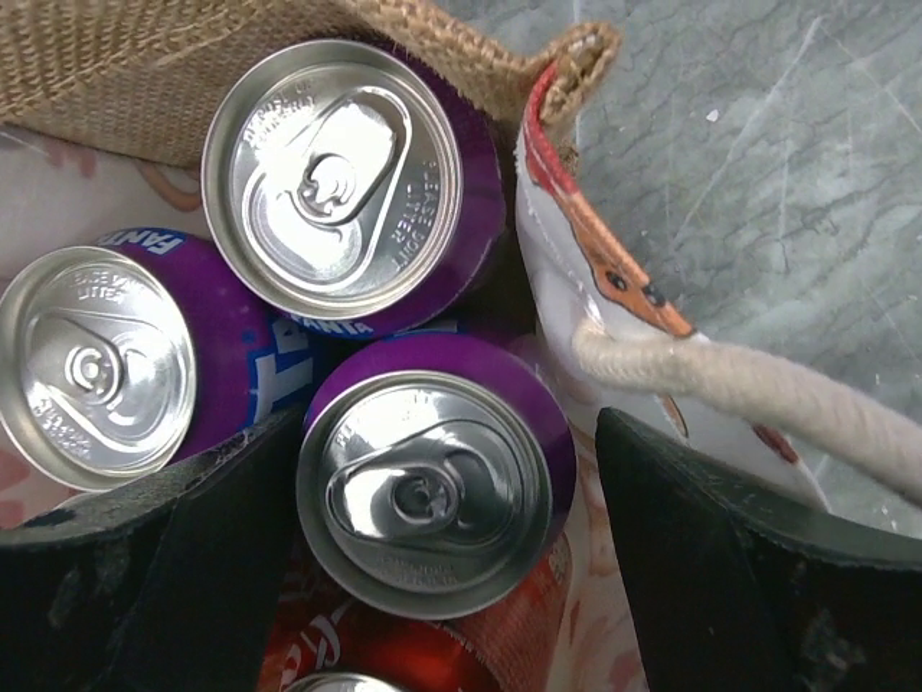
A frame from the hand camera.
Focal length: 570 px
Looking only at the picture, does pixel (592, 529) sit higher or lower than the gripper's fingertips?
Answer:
lower
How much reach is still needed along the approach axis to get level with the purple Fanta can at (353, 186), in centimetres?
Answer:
1.2 cm
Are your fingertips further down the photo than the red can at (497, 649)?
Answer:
no
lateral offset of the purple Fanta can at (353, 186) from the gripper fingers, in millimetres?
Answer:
left 22 mm
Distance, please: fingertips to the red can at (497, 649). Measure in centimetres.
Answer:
5.5 cm
